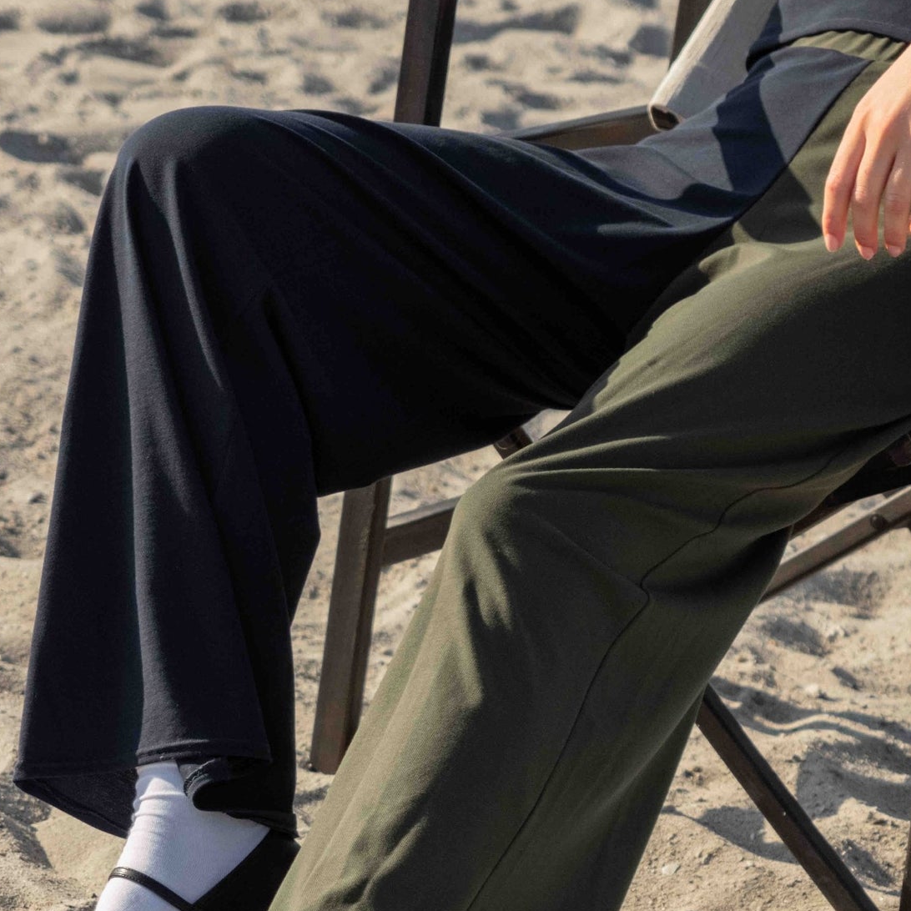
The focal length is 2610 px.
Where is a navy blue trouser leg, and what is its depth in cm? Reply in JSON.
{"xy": [319, 387], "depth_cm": 191.4}
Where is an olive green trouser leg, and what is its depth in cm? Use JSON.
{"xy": [581, 667], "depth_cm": 169.5}
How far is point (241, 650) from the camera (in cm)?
183.4
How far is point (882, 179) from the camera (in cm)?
175.8
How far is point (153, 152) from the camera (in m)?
1.86
